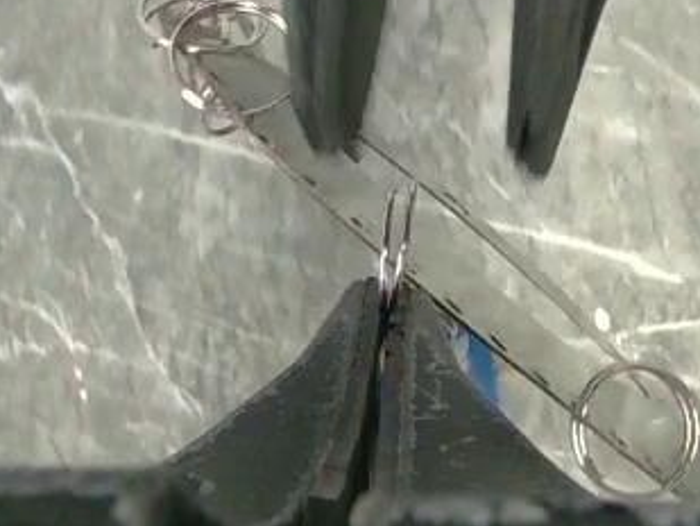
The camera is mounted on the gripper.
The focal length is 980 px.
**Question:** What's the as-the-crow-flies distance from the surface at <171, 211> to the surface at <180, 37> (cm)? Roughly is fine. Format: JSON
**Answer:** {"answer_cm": 10}

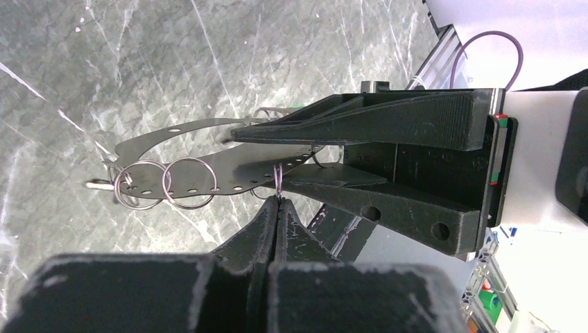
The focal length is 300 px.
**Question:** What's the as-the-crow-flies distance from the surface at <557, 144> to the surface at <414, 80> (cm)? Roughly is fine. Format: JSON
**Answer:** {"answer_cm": 53}

